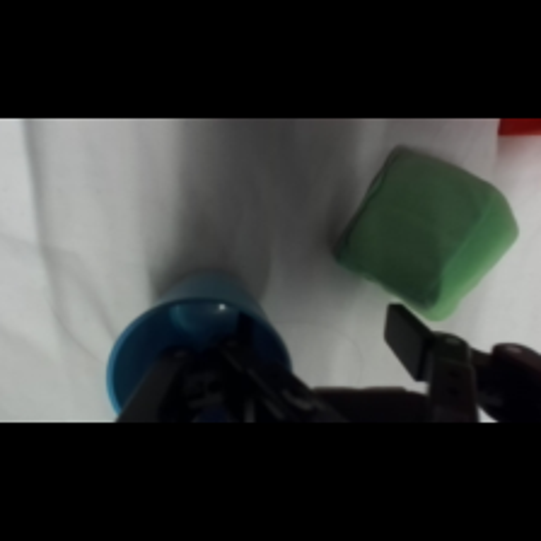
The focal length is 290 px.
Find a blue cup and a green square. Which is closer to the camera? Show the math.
Blue cup: at (204, 310), depth ≈ 20.4 cm
Green square: at (426, 230), depth ≈ 16.9 cm
Compare the depths: 16.9 < 20.4
Closer to the camera: green square
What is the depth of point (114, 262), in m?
0.19
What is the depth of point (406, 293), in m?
0.17
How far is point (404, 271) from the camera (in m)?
0.17
